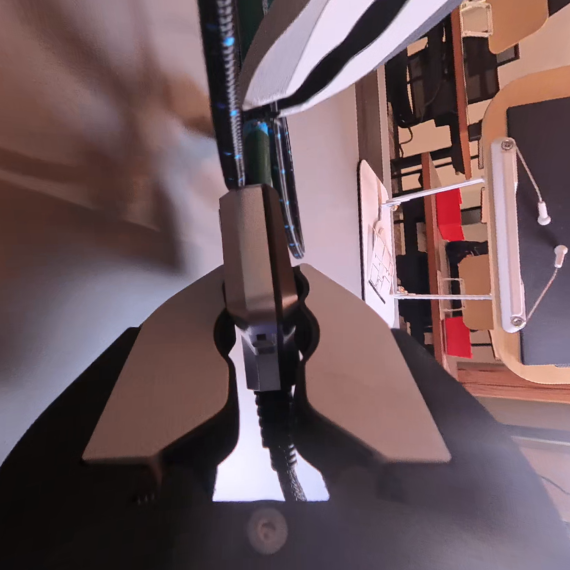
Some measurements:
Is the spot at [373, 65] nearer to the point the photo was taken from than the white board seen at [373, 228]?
Yes.
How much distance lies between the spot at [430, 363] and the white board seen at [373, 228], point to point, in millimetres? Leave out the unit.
417
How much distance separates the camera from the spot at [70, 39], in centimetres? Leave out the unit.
12.7
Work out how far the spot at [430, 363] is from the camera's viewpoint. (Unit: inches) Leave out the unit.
3.4
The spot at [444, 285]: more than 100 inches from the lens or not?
No.
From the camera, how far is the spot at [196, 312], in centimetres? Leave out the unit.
9.9
